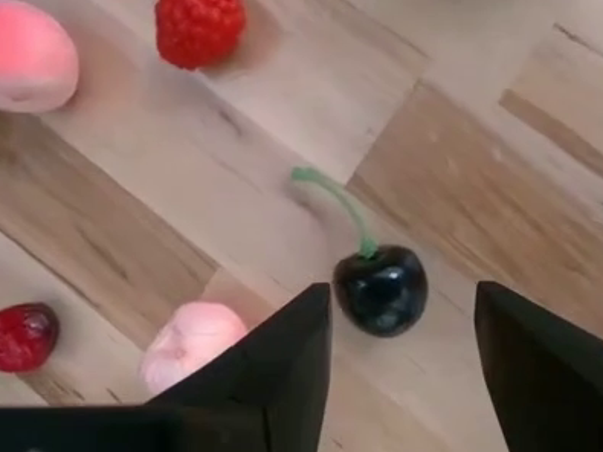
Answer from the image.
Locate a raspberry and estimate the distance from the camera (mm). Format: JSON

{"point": [199, 16], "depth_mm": 131}

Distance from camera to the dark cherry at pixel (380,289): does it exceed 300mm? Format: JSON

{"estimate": false}

